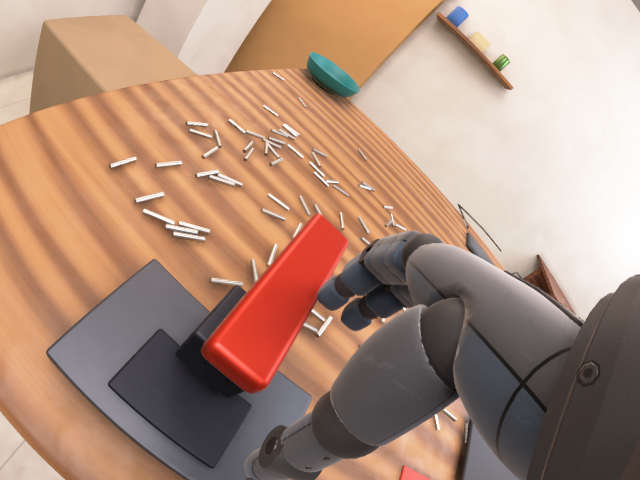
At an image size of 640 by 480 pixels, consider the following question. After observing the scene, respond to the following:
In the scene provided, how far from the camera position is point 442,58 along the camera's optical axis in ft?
5.446

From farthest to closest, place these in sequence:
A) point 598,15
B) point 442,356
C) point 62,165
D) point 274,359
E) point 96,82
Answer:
point 598,15, point 96,82, point 62,165, point 274,359, point 442,356

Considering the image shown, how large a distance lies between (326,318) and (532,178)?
208.9cm

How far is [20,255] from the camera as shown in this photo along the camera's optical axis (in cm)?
18.1

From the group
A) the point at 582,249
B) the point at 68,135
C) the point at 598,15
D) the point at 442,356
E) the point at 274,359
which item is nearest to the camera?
the point at 442,356

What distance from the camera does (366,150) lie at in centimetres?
79.1

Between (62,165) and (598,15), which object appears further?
(598,15)

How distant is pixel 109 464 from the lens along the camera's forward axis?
5.84 inches

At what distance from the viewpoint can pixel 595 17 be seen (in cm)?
109.1

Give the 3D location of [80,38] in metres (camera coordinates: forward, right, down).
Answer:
(0.705, -0.815, -0.685)

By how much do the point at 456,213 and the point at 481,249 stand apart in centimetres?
15.5

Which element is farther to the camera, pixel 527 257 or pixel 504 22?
pixel 527 257

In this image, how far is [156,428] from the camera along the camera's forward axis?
16.0 centimetres

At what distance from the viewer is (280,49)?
73.72 inches

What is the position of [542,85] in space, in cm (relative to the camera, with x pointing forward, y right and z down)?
(148.7, 140.0, -97.2)

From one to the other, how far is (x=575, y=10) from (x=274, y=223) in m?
2.285

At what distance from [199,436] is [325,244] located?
15.9 cm

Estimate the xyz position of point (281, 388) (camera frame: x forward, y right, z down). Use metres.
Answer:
(0.240, -0.032, 0.122)

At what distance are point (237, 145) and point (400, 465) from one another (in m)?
0.488

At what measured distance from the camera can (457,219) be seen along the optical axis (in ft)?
3.221

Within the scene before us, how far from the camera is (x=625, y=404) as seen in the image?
21 mm

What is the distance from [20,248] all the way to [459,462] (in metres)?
0.581

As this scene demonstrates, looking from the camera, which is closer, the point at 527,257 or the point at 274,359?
the point at 274,359
